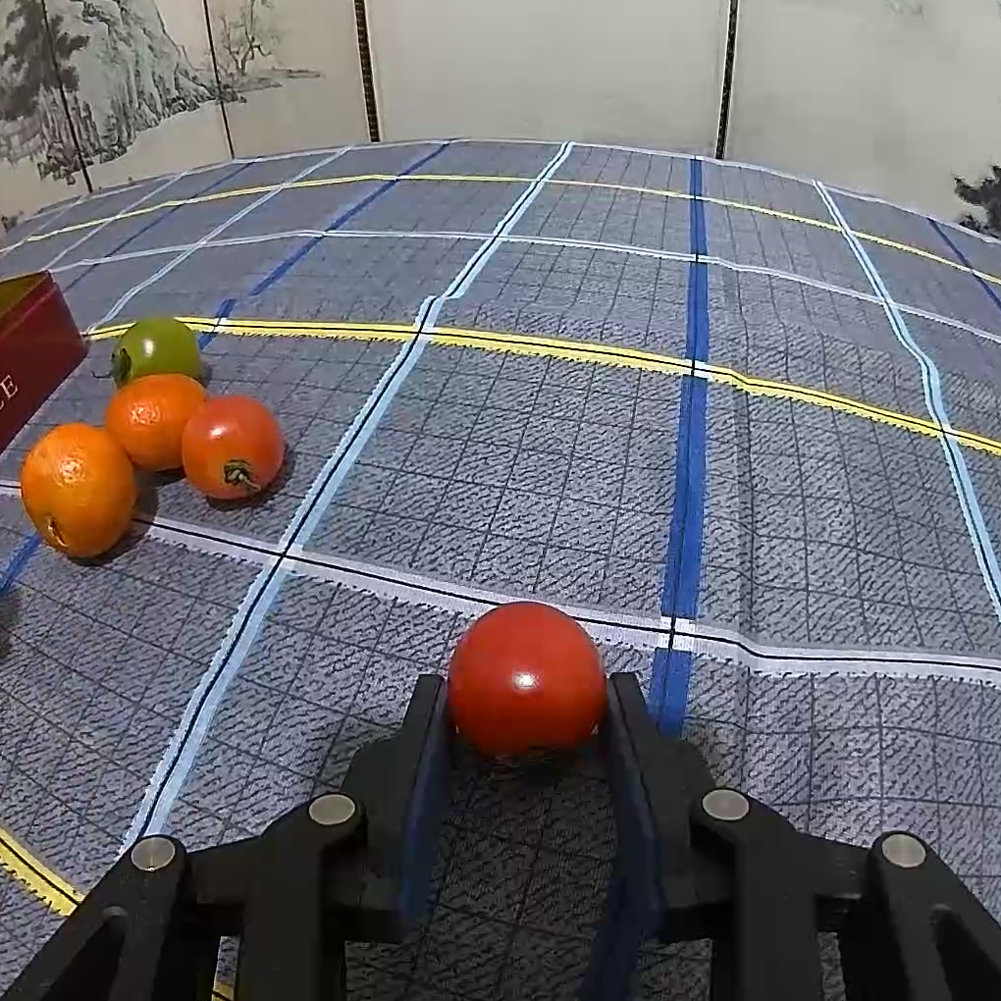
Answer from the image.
I'm curious how wide the red tomato located at (525,677) is. Answer in cm. -> 2.8 cm.
What's the 3D distance the red tomato located at (525,677) to the green fruit located at (160,344) (cm)? -> 18.2 cm.
Range to the red tomato located at (525,677) (cm)? -> 10.3 cm.
